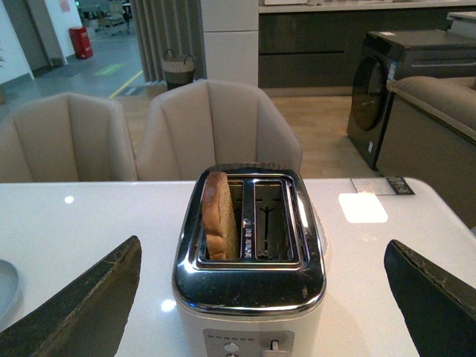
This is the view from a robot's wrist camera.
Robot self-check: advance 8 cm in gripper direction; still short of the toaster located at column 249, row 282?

Yes

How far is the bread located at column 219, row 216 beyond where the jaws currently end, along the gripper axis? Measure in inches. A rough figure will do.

Approx. 7 in.

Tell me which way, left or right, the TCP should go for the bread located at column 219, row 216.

The bread located at column 219, row 216? left.

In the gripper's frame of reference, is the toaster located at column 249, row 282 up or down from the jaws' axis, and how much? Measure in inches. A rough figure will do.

Shift 6 in down.

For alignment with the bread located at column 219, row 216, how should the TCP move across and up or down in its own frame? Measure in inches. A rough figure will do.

Go 1 in left and 5 in down.

